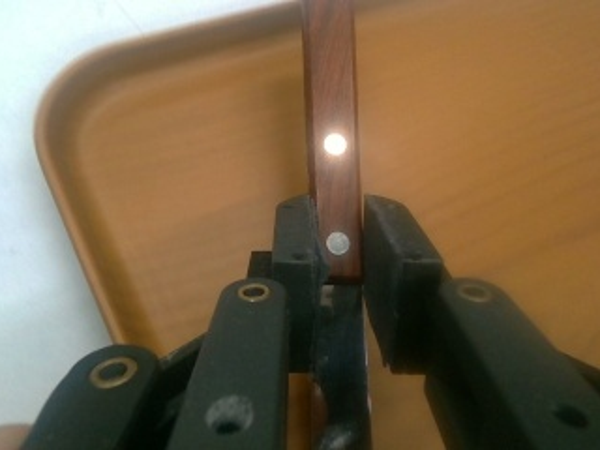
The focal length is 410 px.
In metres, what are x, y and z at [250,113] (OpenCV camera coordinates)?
(-0.018, -0.040, 0.145)

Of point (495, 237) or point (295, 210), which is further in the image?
point (495, 237)

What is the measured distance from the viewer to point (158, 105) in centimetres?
13.8

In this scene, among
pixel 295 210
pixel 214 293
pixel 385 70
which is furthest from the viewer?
pixel 385 70

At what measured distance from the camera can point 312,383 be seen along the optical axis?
0.297ft

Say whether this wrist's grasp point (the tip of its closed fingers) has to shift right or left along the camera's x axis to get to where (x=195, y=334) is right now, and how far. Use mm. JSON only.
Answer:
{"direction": "left", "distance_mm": 38}

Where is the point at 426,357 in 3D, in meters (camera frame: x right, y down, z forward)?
(0.025, 0.026, 0.079)

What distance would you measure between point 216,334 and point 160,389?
0.012m

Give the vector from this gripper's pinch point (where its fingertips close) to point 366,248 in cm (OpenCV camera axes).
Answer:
(0.7, 0.4, -1.5)

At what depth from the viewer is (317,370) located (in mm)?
90

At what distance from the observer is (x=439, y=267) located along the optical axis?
3.02 inches

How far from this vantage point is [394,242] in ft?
0.268

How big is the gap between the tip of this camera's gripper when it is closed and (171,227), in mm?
50

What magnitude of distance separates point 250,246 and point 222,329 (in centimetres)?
6.4

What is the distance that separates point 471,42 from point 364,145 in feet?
0.271

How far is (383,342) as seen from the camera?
85 millimetres

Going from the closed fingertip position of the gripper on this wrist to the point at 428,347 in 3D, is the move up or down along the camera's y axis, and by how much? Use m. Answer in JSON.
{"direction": "down", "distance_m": 0.022}

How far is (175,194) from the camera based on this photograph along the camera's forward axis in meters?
0.128

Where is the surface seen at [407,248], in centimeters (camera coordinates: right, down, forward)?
(2.1, 0.5, 7.9)

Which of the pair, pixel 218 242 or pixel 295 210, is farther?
pixel 218 242

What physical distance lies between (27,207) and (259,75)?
0.291 feet

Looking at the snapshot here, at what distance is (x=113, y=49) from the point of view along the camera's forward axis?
0.425 feet

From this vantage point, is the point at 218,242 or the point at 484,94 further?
the point at 484,94

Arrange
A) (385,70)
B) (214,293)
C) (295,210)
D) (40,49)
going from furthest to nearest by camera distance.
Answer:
(385,70)
(40,49)
(214,293)
(295,210)

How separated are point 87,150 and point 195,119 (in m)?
0.036

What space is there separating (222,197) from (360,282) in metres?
0.057

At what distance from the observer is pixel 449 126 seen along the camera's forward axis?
16.3cm
